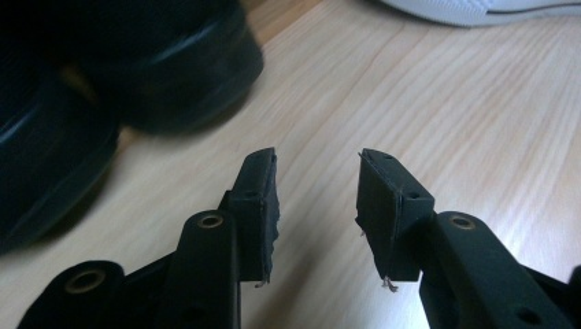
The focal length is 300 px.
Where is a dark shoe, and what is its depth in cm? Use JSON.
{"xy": [167, 54], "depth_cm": 11.4}
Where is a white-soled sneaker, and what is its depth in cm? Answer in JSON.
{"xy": [454, 17], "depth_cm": 19.0}
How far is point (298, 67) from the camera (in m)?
0.19
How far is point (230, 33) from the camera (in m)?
0.13
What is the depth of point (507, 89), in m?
0.17
